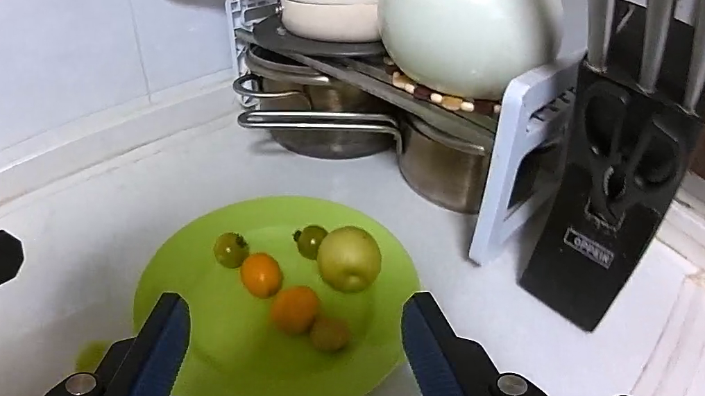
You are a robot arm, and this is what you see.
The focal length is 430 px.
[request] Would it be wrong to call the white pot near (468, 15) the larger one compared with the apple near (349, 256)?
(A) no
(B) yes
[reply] A
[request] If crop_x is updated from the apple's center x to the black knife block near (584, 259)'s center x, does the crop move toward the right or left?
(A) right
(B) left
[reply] A
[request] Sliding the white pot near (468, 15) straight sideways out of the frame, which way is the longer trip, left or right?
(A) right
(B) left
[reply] B
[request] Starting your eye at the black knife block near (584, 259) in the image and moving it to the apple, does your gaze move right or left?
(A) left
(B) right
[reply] A
